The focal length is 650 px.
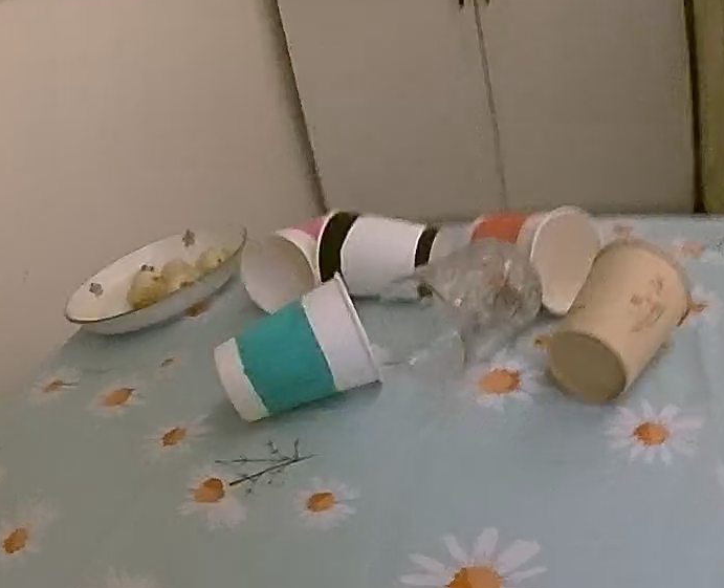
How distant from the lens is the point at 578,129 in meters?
1.544

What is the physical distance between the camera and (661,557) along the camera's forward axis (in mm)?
242

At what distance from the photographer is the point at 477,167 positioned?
5.502 feet

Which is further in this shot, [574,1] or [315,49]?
[315,49]

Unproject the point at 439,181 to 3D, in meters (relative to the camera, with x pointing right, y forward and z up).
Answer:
(0.202, 1.729, 0.308)

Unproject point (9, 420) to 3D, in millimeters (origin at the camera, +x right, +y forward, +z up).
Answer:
(-330, 528, -97)

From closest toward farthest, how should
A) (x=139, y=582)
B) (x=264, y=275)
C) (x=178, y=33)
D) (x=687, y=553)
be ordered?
(x=687, y=553) → (x=139, y=582) → (x=264, y=275) → (x=178, y=33)

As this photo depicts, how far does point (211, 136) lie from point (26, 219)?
575 millimetres

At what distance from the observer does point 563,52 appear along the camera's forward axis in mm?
1472

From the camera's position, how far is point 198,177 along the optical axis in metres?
1.356

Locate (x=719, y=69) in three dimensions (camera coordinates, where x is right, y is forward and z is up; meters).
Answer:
(0.761, 1.231, 0.552)

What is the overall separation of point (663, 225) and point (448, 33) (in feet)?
3.782

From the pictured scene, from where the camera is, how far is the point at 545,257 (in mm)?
425

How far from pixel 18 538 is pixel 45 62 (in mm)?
846

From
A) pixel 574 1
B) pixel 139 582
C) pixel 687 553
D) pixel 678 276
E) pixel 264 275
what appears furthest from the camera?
pixel 574 1

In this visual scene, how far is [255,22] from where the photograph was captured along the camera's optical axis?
1.576 metres

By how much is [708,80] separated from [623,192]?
0.392 meters

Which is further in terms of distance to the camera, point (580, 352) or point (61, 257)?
point (61, 257)

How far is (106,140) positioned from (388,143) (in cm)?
83.0

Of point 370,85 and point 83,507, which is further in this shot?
point 370,85

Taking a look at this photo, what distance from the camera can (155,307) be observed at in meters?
0.572

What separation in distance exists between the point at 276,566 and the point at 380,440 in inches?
3.98

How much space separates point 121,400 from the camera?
49.6 cm
